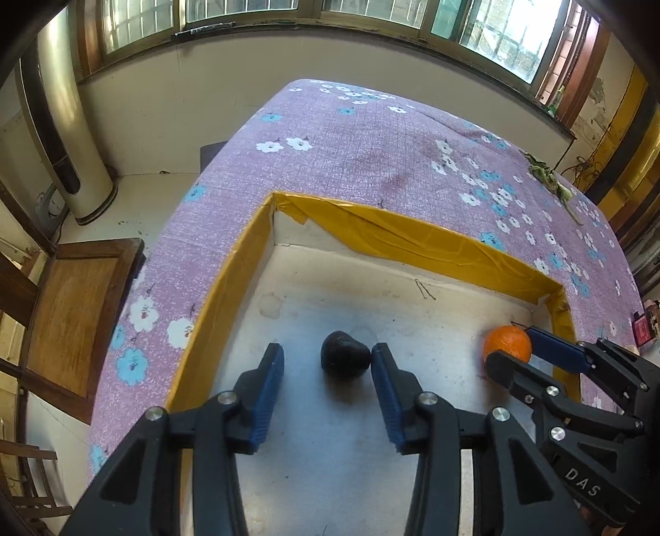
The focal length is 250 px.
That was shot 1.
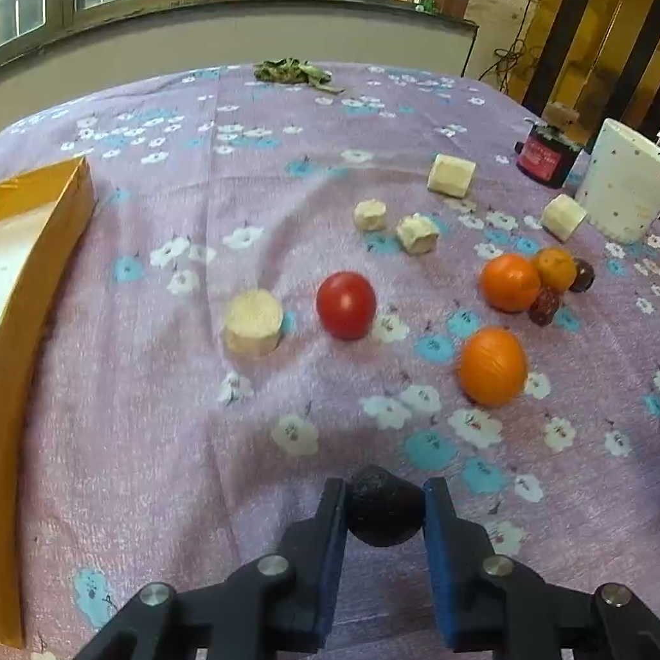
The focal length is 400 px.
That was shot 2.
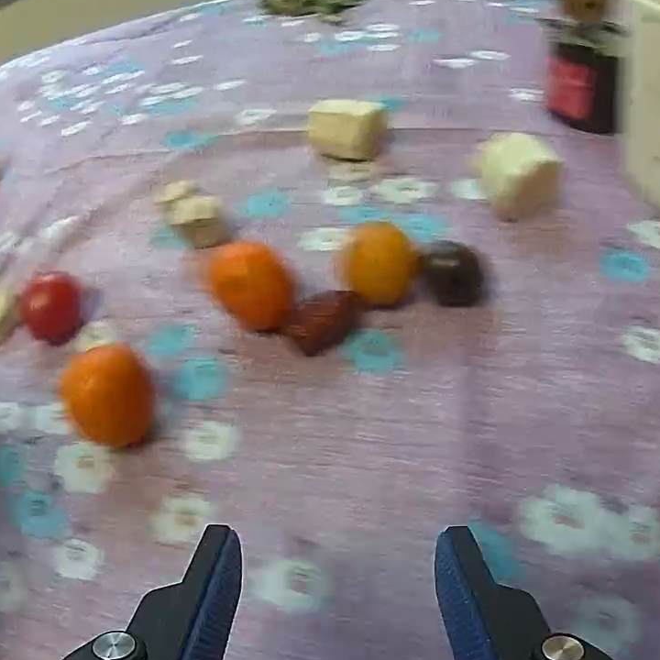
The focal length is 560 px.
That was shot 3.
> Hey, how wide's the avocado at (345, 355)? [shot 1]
I'd estimate 2.5 cm.
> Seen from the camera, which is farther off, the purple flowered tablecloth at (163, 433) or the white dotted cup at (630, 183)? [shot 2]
That would be the white dotted cup.
